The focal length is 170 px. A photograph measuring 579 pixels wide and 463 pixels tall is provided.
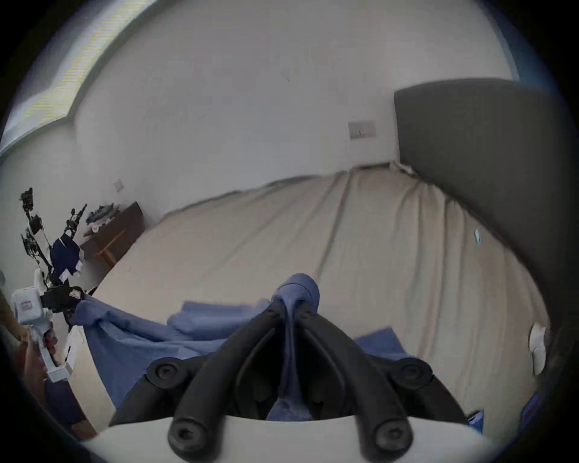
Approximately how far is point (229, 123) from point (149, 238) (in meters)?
0.948

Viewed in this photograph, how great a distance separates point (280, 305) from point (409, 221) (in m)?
0.548

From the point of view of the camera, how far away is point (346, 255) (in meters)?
0.438

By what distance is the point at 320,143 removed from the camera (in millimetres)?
970

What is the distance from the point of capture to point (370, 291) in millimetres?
331

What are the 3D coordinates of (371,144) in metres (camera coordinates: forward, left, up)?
(0.937, -0.530, 0.567)

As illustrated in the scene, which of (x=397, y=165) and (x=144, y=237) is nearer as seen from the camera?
(x=397, y=165)

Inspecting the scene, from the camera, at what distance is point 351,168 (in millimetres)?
1045

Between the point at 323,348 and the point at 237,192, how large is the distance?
121.5cm

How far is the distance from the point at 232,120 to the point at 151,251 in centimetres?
92.4

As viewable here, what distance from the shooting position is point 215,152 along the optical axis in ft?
3.352

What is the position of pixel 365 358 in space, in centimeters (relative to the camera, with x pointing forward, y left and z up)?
(5.2, -3.0, -5.1)

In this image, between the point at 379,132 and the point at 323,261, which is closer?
the point at 323,261

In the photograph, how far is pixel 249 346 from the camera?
6.3cm

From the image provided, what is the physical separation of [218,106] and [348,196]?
0.963 metres

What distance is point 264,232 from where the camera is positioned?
2.070ft

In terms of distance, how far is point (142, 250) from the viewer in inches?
31.74

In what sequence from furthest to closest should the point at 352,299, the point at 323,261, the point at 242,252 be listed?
the point at 242,252, the point at 323,261, the point at 352,299

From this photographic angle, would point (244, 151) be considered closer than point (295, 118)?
No

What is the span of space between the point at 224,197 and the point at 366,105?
1129 millimetres

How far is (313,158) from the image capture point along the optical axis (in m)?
1.029

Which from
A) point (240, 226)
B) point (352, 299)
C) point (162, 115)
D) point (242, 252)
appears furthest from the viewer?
point (162, 115)

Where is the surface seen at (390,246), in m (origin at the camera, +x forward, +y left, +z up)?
(0.416, -0.275, -0.040)
